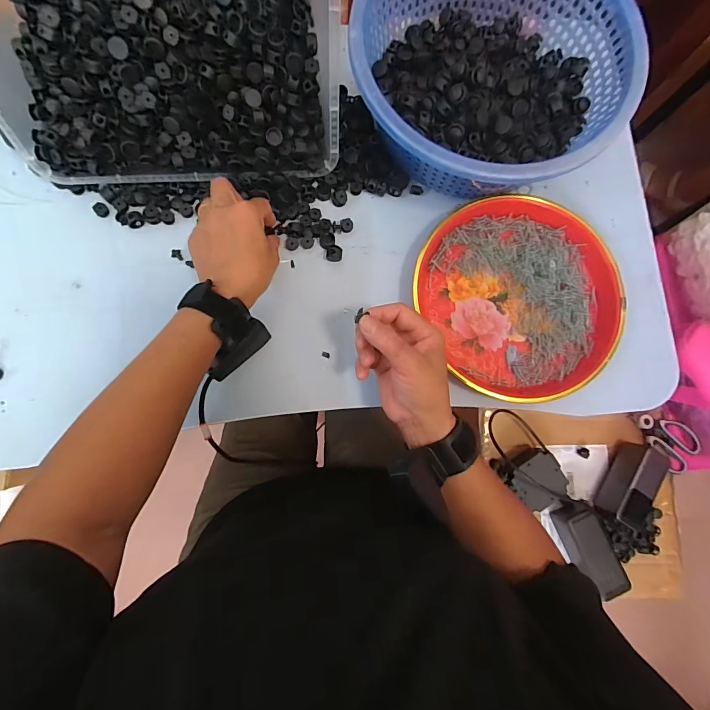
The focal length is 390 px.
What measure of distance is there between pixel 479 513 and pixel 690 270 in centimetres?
76.4

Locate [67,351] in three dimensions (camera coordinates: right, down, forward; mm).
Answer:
(-289, -4, 393)

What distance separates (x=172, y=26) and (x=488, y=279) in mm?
386

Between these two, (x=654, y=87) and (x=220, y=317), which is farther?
(x=654, y=87)

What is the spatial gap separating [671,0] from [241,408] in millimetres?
1605

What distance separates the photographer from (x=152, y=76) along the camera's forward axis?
362 millimetres

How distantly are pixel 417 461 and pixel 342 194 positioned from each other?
0.972 feet

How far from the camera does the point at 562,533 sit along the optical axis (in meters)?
0.652

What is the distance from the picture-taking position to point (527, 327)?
1.407 feet

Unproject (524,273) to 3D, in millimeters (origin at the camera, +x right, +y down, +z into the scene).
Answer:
(186, -89, 427)

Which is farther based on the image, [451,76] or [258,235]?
[451,76]

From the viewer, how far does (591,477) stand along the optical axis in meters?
0.686

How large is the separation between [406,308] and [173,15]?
331 millimetres

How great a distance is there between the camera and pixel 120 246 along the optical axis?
41.2 centimetres

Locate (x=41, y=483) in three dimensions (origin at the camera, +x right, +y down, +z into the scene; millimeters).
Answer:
(-208, 85, 260)

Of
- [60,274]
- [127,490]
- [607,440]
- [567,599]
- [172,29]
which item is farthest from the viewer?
[607,440]

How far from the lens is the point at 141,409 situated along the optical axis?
0.948ft

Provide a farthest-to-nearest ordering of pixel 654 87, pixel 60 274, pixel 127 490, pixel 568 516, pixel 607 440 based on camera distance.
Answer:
pixel 654 87, pixel 607 440, pixel 568 516, pixel 60 274, pixel 127 490

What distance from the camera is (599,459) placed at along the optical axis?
688mm

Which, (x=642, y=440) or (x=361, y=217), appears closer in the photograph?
(x=361, y=217)

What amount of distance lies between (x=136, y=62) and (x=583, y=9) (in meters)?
0.453

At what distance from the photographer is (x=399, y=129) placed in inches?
13.84

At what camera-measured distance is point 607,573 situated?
2.008 ft
